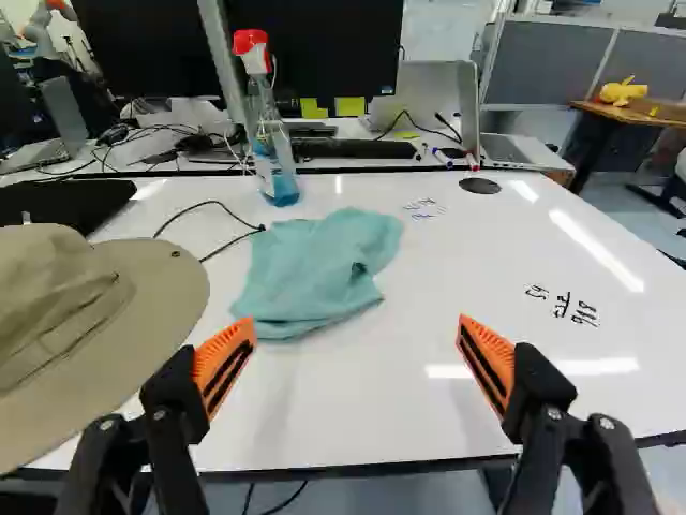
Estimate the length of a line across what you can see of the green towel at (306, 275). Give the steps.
Real size: about 20.7 cm
Endpoints: (245, 288), (393, 257)
Size in pixels = sqrt((393 - 245)^2 + (288 - 257)^2) = 151 px
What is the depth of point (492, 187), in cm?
57.8
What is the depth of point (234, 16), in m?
0.521
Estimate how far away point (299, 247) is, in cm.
37.6
